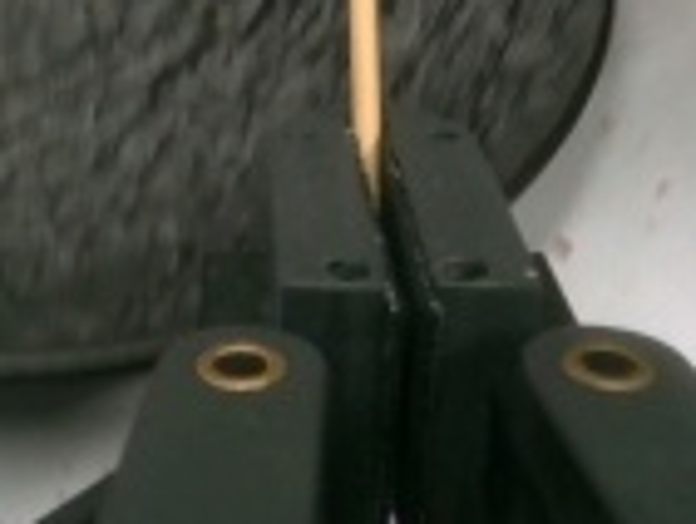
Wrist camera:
How far is the point at (x=254, y=96) from the point at (x=352, y=215)?
(1) 4 cm
(2) 1 cm
(3) 2 cm
(4) 8 cm
4

Report the depth value at the point at (x=422, y=195).
(1) 9 cm
(2) 2 cm
(3) 1 cm
(4) 4 cm
1

What's the camera depth reading for the point at (x=254, y=96)?
(1) 12 cm
(2) 24 cm
(3) 17 cm
(4) 35 cm
3

In this picture, how far from the camera is the point at (x=352, y=215)?
(1) 2 cm
(2) 9 cm
(3) 4 cm
(4) 19 cm
2

What distance separates the point at (x=22, y=32) from the camera?
(1) 181 cm
(2) 82 cm
(3) 17 cm
(4) 37 cm
3

Quick one: depth of the point at (x=41, y=7)?
(1) 9 cm
(2) 17 cm
2

Guess how far the point at (x=170, y=126) is from the lens.
(1) 25 cm
(2) 39 cm
(3) 16 cm
3

